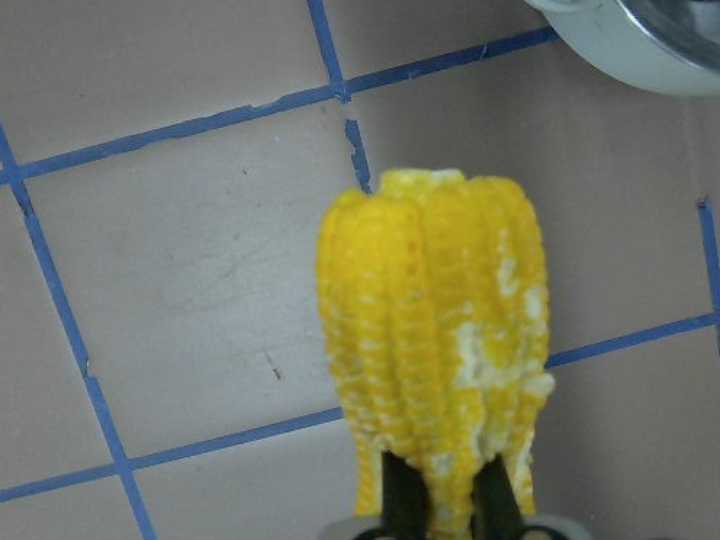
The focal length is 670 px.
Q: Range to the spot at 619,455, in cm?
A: About 53.9cm
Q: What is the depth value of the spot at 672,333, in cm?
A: About 51.2cm
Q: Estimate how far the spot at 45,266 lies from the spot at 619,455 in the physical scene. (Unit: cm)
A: About 46.4cm
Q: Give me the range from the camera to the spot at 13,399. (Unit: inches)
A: About 20.8in
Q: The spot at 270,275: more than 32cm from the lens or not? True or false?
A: True
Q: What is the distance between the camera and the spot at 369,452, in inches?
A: About 5.8in
